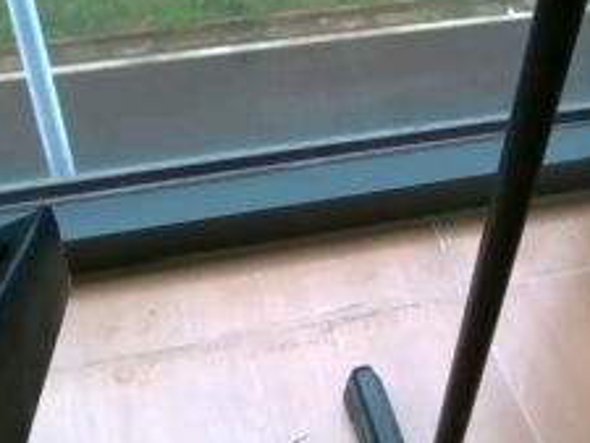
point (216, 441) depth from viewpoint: 640 mm
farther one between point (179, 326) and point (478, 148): Point (478, 148)
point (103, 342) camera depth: 710 mm
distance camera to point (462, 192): 851 mm
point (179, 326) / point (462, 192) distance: 314 mm
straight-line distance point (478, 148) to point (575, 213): 118 mm
